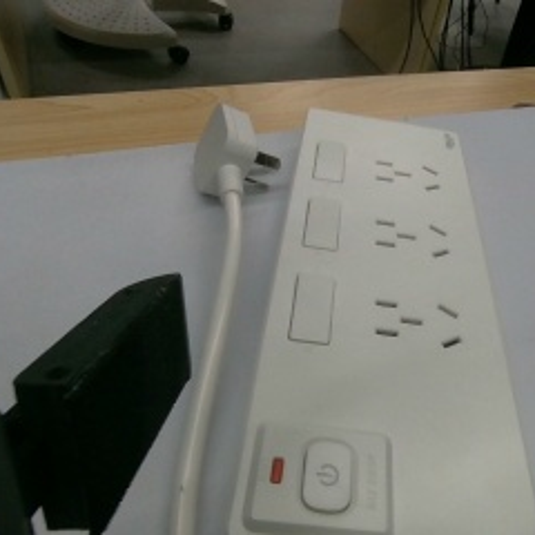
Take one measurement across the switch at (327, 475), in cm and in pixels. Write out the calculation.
Real size ≈ 1.3 cm
Opposite edges: (304, 475), (351, 475)
Size in pixels = 351 - 304 = 47 px
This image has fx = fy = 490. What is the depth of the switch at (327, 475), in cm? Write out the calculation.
Depth = focal length × real size / size in pixels = 490 × 1.3 / 47 = 13.6 cm
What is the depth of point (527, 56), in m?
1.257
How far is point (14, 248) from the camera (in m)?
0.199
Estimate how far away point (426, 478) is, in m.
0.137
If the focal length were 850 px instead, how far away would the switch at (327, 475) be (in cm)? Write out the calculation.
Depth = focal length × real size / size in pixels = 850 × 1.3 / 47 = 23.5 cm
